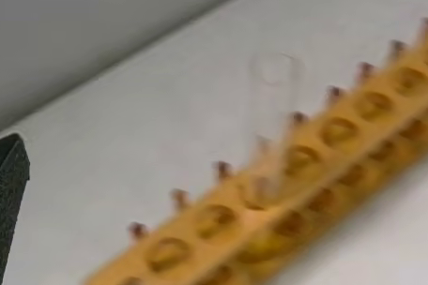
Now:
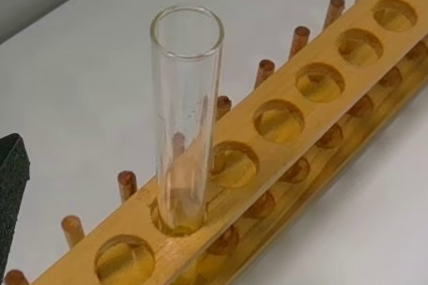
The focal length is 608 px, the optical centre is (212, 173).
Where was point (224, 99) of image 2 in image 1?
[299, 114]
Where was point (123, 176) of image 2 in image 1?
[216, 165]
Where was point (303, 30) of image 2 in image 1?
[365, 65]
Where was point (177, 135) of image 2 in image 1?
[261, 138]
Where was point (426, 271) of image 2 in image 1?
out of view
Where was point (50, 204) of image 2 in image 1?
[157, 186]
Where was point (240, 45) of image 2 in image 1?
[319, 72]
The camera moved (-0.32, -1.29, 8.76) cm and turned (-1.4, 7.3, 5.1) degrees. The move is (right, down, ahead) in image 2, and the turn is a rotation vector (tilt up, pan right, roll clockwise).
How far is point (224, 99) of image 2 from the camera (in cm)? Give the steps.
In image 1: (299, 114)
Lens distortion: small
Without the rotation = (299, 114) rotated by (1.4, -7.3, -5.1) degrees = (215, 96)
Parallax in x = 215 - 224 = -9 px, too small to triangulate
Depth by eye ~ 28.3 cm
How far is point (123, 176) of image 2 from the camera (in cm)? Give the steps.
In image 1: (216, 165)
Lens distortion: small
Without the rotation = (216, 165) rotated by (1.4, -7.3, -5.1) degrees = (137, 153)
Parallax in y = 153 - 176 = -23 px
Pixels from centre = 153 - 173 = -20 px
Depth = (focal length * move down - pixels from centre * move ahead) / parallax = (608 * (-1.29) - (-20) * 8.76) / (-23) = (-784.32 - (-175.2)) / (-23) = -609.12 / (-23) = 26.5 cm
